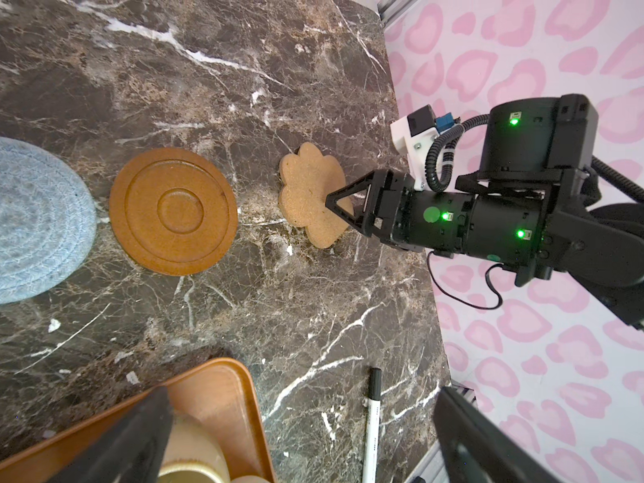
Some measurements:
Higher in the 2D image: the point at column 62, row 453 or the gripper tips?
the gripper tips

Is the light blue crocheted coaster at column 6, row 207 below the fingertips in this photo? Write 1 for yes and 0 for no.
0

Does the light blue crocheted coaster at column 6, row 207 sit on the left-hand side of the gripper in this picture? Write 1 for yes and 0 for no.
1

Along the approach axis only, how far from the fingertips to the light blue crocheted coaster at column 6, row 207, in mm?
121

